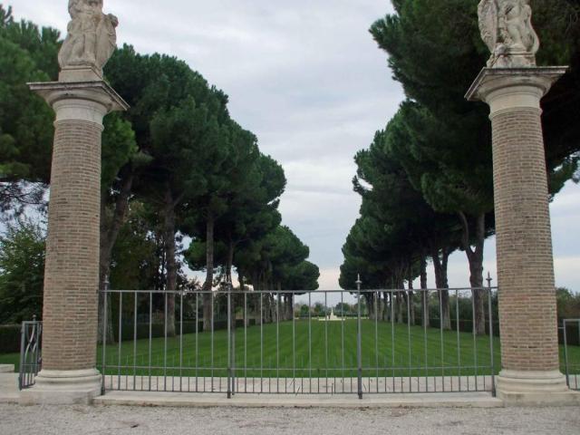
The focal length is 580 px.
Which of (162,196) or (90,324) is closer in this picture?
(90,324)

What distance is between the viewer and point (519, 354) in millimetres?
8727

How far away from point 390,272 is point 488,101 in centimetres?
4545

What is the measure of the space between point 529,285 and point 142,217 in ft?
109

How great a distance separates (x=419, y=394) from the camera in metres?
9.36

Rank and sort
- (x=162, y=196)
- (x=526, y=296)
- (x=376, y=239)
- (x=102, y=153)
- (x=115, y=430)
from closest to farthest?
1. (x=115, y=430)
2. (x=526, y=296)
3. (x=102, y=153)
4. (x=162, y=196)
5. (x=376, y=239)

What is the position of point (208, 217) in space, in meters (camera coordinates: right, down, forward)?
(-4.45, 0.02, 31.89)

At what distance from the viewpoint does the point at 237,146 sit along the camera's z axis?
2958 cm

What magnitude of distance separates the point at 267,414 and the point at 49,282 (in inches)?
162

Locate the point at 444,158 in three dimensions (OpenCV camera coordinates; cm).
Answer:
(395, -152, 1485)

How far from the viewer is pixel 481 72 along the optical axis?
9.22m

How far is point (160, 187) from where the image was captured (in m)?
24.2

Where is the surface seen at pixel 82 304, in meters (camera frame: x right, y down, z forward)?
(-3.31, 1.40, 9.29)

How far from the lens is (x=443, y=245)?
104 ft

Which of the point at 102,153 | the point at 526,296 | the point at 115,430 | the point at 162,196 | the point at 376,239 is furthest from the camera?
the point at 376,239

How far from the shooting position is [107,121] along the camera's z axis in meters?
16.5

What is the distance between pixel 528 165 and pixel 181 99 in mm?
16399

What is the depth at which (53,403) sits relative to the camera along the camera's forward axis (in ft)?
29.1

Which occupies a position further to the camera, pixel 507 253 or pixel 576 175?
pixel 576 175

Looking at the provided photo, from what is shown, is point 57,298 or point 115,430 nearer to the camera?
point 115,430

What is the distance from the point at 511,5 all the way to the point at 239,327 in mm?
37505

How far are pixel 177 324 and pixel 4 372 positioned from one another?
71.6 ft

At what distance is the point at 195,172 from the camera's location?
23.4 metres
